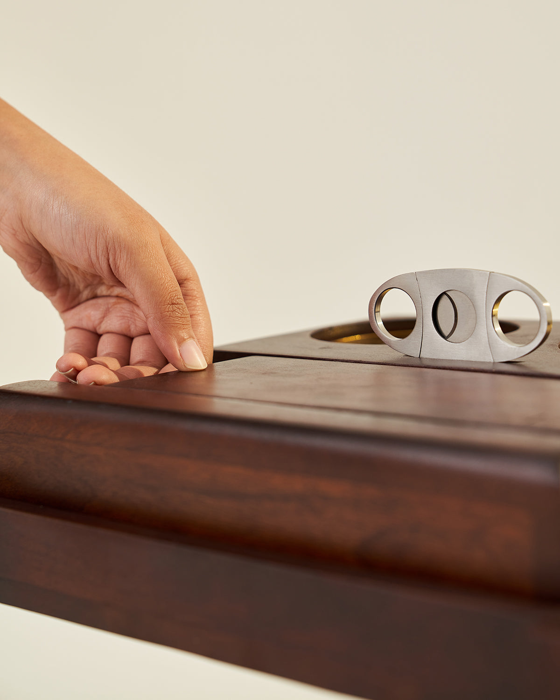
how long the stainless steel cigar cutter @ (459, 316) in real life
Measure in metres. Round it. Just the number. 0.09
